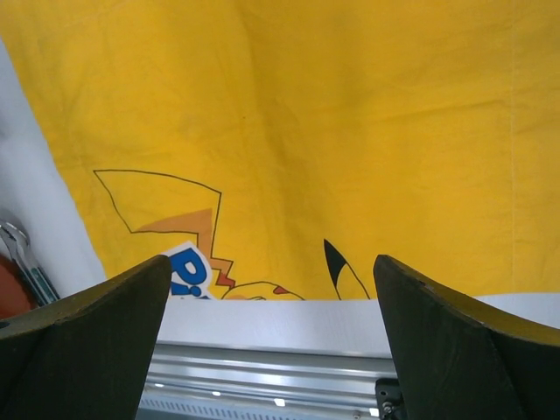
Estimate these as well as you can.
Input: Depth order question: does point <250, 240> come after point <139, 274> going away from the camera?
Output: yep
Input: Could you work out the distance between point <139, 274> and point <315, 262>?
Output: The distance is about 28.6 centimetres.
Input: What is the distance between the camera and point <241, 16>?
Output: Maybe 30.5 centimetres.
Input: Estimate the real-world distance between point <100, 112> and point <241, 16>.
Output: Close to 20.1 centimetres.
